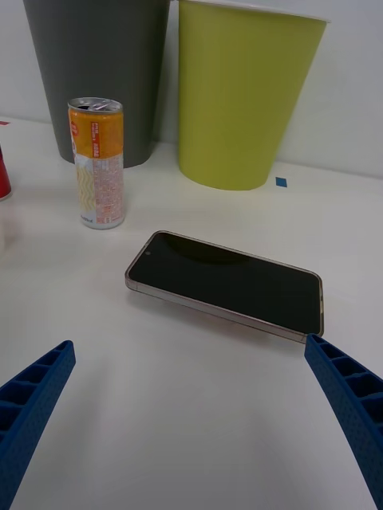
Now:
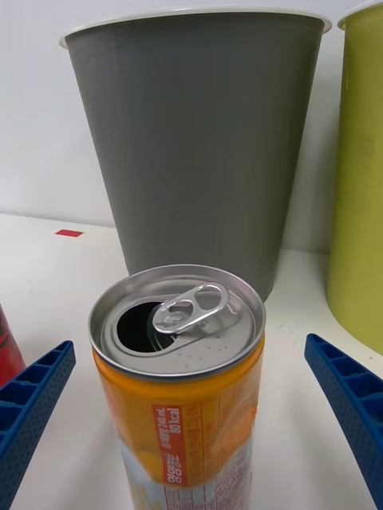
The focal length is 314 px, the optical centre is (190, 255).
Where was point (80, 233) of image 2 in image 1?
[8, 123]
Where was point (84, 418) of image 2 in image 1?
[44, 198]
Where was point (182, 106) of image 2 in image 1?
[94, 33]
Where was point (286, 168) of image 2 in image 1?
[152, 78]
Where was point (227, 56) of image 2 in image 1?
[116, 10]
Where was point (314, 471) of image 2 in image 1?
[154, 210]
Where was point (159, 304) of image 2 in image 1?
[90, 105]
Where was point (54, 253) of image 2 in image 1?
out of view
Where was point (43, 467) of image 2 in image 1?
[28, 210]
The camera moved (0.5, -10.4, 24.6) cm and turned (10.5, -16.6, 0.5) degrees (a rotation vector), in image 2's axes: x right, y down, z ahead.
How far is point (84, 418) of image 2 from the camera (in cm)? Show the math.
Match in image 1: (44, 198)
Lens distortion: small
Corrected for the turn = (44, 198) rotated by (-10.5, 16.6, -0.5) degrees = (145, 260)
Parallax in y = 260 - 418 = -158 px
Pixels from centre = 260 - 255 = 5 px
Depth = (focal length * move down - pixels from centre * move ahead) / parallax = (314 * (-10.4) - 5 * 24.6) / (-158) = (-3265.6 - 123) / (-158) = -3388.6 / (-158) = 21.4 cm
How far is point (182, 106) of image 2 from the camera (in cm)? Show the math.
Match in image 1: (94, 33)
Lens distortion: too large to triangulate
Depth ≈ 19.0 cm
